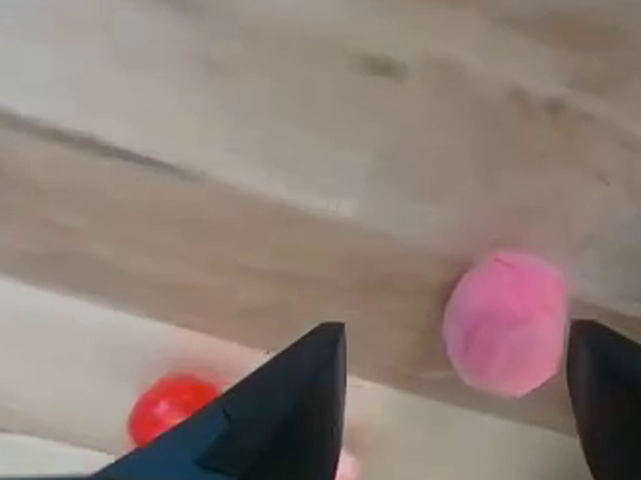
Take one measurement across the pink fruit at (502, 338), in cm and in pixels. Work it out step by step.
True span ≈ 3.7 cm
Edges: (494, 393), (515, 251)
Span in the image = √((515 - 494)² + (393 - 251)²) = 144 px
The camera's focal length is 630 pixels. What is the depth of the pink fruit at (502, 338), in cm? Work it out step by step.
Distance = focal length × true span / span in the image = 630 × 3.7 / 144 = 16.2 cm
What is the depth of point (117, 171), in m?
0.147
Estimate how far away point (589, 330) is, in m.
0.101
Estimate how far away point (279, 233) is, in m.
0.155
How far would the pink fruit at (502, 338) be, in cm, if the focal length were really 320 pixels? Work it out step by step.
Distance = focal length × true span / span in the image = 320 × 3.7 / 144 = 8.2 cm
